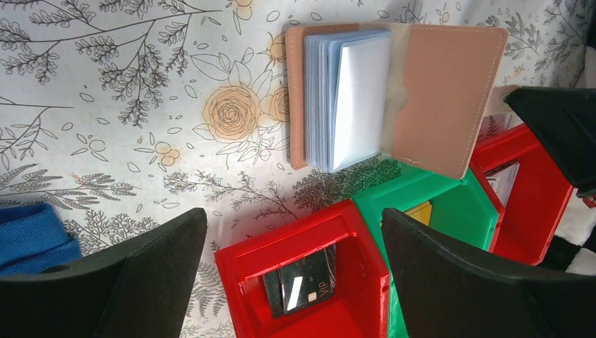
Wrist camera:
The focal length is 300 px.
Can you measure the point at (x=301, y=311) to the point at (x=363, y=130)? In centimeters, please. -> Close to 22.1 centimeters.
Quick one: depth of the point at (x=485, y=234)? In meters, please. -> 0.281 meters.
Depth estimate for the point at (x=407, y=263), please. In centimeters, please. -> Maybe 11.6 centimeters.
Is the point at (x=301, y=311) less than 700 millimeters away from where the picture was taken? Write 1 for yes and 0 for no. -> 1
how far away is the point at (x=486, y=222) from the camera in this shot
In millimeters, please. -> 275 millimeters from the camera.
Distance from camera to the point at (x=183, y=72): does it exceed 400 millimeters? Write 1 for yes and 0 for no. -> 0
